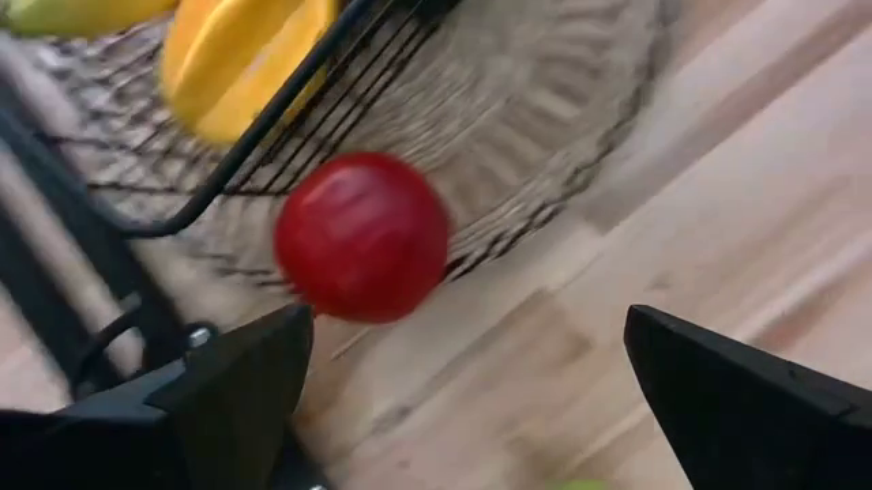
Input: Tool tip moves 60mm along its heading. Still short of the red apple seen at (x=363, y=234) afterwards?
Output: Yep
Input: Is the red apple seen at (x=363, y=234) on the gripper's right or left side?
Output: Left
